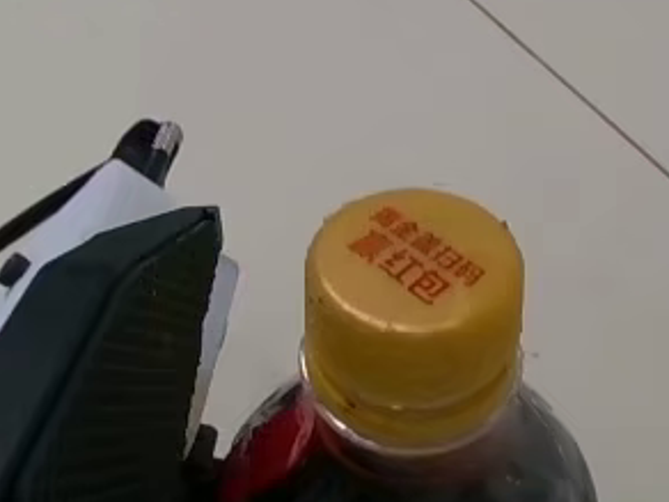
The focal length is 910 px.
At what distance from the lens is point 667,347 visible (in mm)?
305

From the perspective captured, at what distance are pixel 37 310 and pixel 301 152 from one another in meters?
0.32

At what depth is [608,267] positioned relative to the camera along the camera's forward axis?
33.7cm

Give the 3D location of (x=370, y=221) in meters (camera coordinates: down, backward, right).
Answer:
(-0.004, -0.107, 0.004)

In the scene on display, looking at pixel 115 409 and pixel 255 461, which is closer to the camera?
pixel 115 409

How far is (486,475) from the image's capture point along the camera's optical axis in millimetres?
123

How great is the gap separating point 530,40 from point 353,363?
40.4 cm

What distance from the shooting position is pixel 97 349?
72 mm

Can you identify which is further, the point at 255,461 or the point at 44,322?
the point at 255,461

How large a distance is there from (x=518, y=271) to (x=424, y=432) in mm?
23

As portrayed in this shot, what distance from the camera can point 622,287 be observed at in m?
0.33

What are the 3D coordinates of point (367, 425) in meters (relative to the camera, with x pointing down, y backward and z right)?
(0.020, -0.110, 0.004)

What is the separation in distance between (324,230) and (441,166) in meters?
0.29

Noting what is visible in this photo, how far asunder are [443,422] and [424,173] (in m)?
0.28

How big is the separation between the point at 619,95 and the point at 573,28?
0.233 feet

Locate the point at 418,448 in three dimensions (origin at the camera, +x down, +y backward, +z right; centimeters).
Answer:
(2.4, -11.2, 1.0)

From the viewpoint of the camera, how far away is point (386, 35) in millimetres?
474

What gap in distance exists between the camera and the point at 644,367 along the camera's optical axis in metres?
0.30

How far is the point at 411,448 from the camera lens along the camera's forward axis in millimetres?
112

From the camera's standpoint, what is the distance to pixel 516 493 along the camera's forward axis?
127 mm
